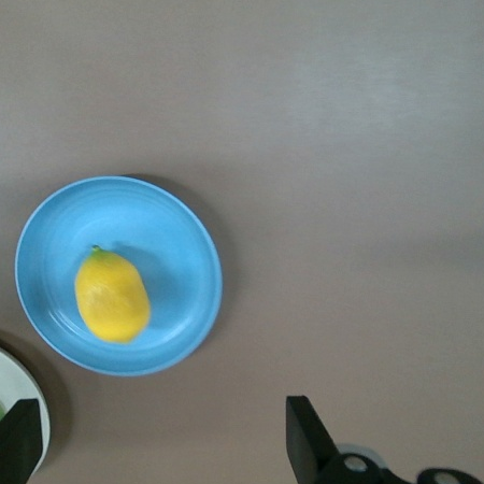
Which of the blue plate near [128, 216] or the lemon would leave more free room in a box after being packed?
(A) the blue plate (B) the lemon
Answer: B
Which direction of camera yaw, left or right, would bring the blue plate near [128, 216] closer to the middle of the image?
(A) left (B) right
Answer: A
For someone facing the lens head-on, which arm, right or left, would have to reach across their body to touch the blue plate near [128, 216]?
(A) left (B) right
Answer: A
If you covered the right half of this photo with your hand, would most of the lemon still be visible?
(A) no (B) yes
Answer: B
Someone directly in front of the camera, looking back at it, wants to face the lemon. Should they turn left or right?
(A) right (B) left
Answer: A
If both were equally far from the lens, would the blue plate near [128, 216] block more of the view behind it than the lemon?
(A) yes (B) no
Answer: A
